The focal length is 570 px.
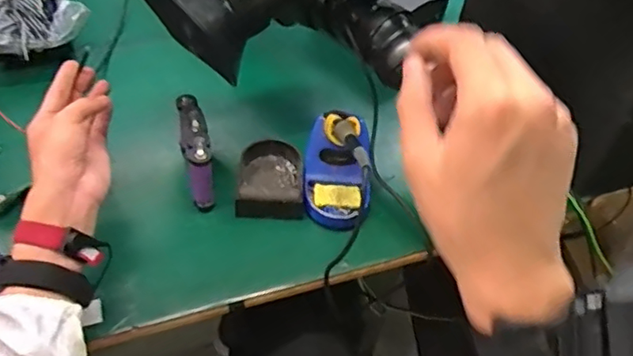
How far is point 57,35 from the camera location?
0.779 metres

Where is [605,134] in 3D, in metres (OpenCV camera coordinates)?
(0.324, -0.049, 0.638)

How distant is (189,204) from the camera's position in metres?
0.666

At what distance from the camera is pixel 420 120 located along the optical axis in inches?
12.11

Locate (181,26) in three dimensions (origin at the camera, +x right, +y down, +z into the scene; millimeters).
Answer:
(-159, -179, 671)

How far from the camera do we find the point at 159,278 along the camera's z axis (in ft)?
2.056

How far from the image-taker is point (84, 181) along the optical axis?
0.517 m

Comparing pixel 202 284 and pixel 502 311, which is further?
pixel 202 284

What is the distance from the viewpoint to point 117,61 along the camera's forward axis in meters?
0.905

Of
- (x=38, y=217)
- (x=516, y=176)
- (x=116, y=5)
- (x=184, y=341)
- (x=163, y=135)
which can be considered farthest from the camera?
(x=184, y=341)

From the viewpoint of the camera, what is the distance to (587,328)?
0.287 m

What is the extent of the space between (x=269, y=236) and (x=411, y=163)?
38.3cm

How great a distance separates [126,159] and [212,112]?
0.137 meters

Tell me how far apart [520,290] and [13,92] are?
0.797 m

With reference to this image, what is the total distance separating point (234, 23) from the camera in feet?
2.061

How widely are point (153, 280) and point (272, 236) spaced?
0.140m

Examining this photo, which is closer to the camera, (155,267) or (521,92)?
(521,92)

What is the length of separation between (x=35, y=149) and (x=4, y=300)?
0.138 m

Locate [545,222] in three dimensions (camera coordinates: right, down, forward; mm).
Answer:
(114, 22, 284)

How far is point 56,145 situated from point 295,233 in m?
0.275

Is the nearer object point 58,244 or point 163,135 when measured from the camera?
point 58,244

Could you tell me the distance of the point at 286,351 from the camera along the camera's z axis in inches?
26.63

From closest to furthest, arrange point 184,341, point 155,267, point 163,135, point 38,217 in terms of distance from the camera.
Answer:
point 38,217, point 155,267, point 163,135, point 184,341
